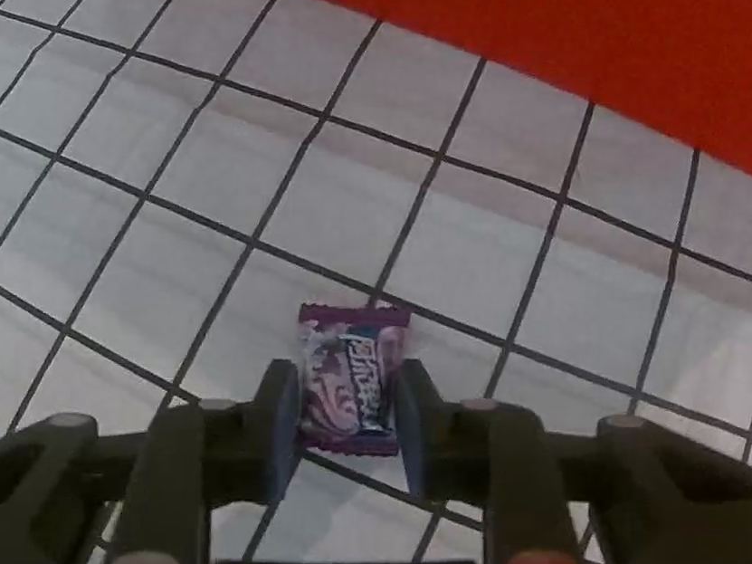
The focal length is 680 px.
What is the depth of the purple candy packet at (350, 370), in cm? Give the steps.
Physical span ≈ 3.3 cm
Edge pixels: (346, 453), (354, 308)
Span in pixels = √((354 − 346)² + (453 − 308)²) = 145 px
Depth = focal length × physical span ÷ span in pixels = 680 × 3.3 ÷ 145 = 15.5 cm
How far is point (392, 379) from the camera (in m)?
0.14
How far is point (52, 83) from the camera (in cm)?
22.2
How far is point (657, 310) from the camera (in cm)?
17.5
